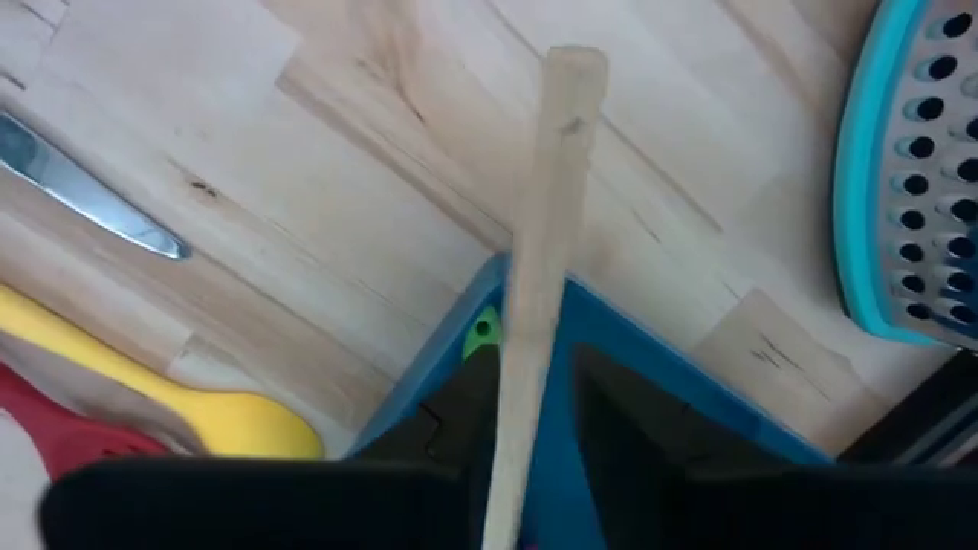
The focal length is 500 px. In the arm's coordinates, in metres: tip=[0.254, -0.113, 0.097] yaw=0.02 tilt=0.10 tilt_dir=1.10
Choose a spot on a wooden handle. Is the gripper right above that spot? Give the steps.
Wooden handle: pixel (575, 66)
Where the gripper would land: (504, 258)
Gap right in the image: about 0.028 m
Gap up in the image: about 0.074 m
Image right, in the arm's axes = (cos(yaw), sin(yaw)) = (cos(0.02), sin(0.02)) = (1.000, 0.020)
Image up, in the arm's axes = (-sin(yaw), cos(yaw)) = (-0.020, 1.000)
Move = gap right * image right + gap up * image up = 0.028 * (1.000, 0.020) + 0.074 * (-0.020, 1.000) = (0.027, 0.075) m
New position = tip + move = (0.254, -0.113) + (0.027, 0.075) = (0.281, -0.038) m
Distance to move = sqrt(0.027^2 + 0.075^2) = 0.080 m
Lined up (within 0.02 m)? 0.080 >= 0.02, so no
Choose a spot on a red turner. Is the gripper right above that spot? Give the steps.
Red turner: pixel (77, 442)
Where the gripper would land: (504, 258)
Gap right in the image: about -0.188 m
Gap up in the image: about -0.081 m
Image right, in the arm's axes = (cos(yaw), sin(yaw)) = (cos(0.02), sin(0.02)) = (1.000, 0.020)
Image up, in the arm's axes = (-sin(yaw), cos(yaw)) = (-0.020, 1.000)
Move = gap right * image right + gap up * image up = -0.188 * (1.000, 0.020) + (-0.081) * (-0.020, 1.000) = (-0.186, -0.085) m
New position = tip + move = (0.254, -0.113) + (-0.186, -0.085) = (0.068, -0.198) m
Distance to move = sqrt((-0.186)^2 + (-0.085)^2) = 0.205 m
Lined up (within 0.02 m)? 0.205 >= 0.02, so no
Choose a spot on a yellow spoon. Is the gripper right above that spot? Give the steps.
Yellow spoon: pixel (246, 427)
Where the gripper would land: (504, 258)
Gap right in the image: about -0.119 m
Gap up in the image: about -0.083 m
Image right, in the arm's axes = (cos(yaw), sin(yaw)) = (cos(0.02), sin(0.02)) = (1.000, 0.020)
Image up, in the arm's axes = (-sin(yaw), cos(yaw)) = (-0.020, 1.000)
Move = gap right * image right + gap up * image up = -0.119 * (1.000, 0.020) + (-0.083) * (-0.020, 1.000) = (-0.117, -0.085) m
New position = tip + move = (0.254, -0.113) + (-0.117, -0.085) = (0.137, -0.198) m
Distance to move = sqrt((-0.117)^2 + (-0.085)^2) = 0.145 m
Lined up (within 0.02 m)? 0.145 >= 0.02, so no
